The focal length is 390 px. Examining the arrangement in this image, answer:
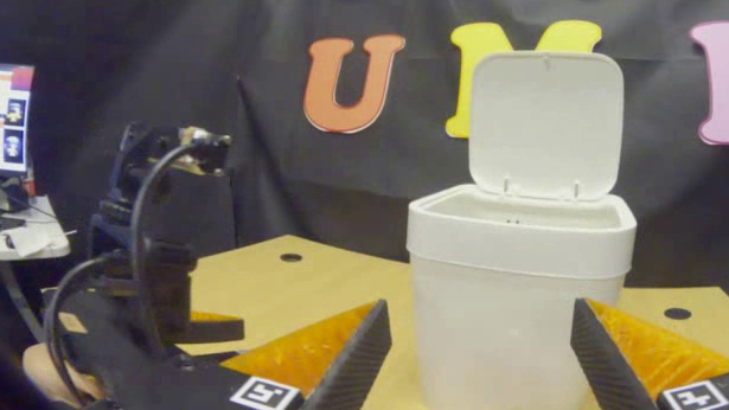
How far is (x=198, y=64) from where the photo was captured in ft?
3.449

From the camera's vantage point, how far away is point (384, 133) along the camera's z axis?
0.930m

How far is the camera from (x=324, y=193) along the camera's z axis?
1.056 m

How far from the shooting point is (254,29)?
1.146 m

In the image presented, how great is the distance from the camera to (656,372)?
7.4 centimetres

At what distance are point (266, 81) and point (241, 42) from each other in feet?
0.654

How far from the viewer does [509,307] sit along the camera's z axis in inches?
11.42

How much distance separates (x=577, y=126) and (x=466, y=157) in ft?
1.460

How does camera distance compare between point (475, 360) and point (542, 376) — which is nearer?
point (542, 376)

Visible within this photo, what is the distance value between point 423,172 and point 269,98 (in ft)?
1.901

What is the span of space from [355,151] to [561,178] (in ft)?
2.092

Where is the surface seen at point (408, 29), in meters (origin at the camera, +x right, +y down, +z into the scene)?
(0.091, -0.511, 0.877)

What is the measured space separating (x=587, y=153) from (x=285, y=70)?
972mm

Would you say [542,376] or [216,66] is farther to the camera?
[216,66]

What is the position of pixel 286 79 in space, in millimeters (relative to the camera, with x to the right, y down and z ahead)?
(-262, -416, 1100)

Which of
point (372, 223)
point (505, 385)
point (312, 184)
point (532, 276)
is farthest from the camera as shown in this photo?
point (312, 184)

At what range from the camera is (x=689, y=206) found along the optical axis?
54.3 cm

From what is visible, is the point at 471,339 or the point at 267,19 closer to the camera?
the point at 471,339

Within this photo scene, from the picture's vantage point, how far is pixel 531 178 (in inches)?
17.13

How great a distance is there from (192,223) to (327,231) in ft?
1.524

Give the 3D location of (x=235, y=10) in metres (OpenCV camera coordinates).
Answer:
(-0.497, -0.689, 1.073)

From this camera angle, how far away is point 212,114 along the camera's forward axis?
44.40 inches

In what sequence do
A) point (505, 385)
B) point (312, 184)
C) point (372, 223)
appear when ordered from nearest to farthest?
point (505, 385), point (372, 223), point (312, 184)
